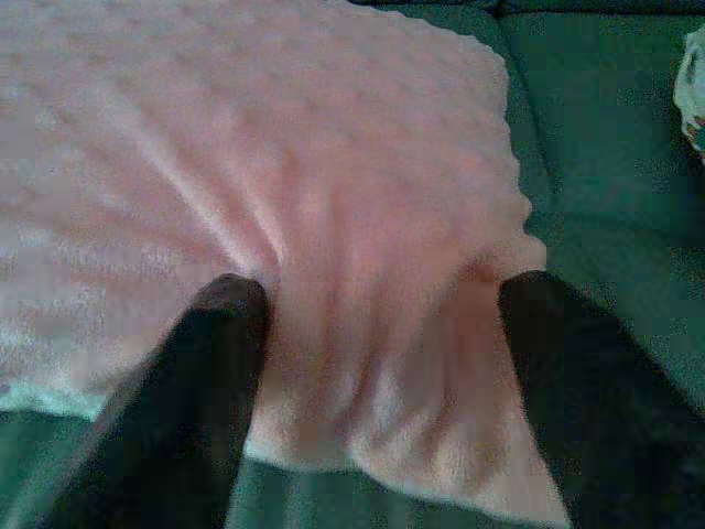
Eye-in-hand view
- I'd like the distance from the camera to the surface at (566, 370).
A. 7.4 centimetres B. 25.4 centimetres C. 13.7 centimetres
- A. 7.4 centimetres
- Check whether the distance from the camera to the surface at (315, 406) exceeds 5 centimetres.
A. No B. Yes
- B. Yes
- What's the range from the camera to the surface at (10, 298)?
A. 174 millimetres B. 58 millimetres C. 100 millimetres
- C. 100 millimetres
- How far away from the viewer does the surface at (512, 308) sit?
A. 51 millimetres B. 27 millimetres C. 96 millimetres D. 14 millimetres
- C. 96 millimetres
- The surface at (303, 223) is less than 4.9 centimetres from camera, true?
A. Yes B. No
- B. No
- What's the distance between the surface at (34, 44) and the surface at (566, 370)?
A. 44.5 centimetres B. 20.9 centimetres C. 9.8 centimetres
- B. 20.9 centimetres
